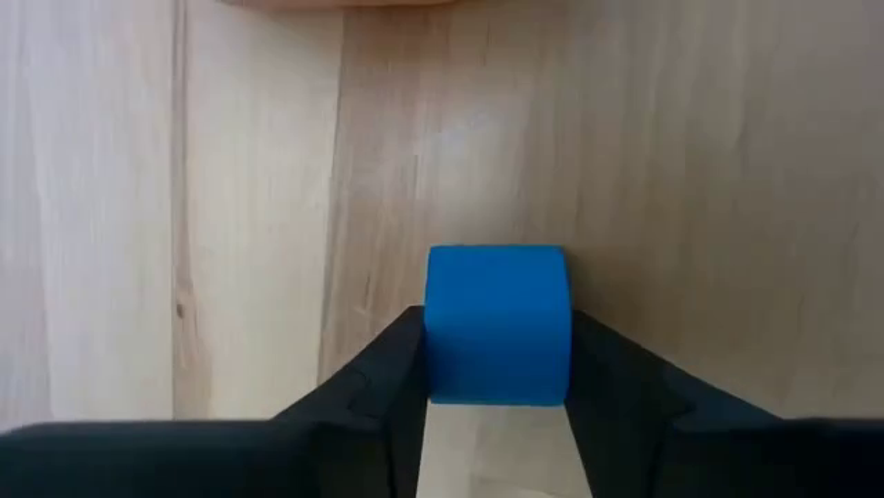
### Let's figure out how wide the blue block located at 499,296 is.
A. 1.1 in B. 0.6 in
A

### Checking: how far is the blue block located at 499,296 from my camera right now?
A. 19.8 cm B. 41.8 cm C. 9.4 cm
C

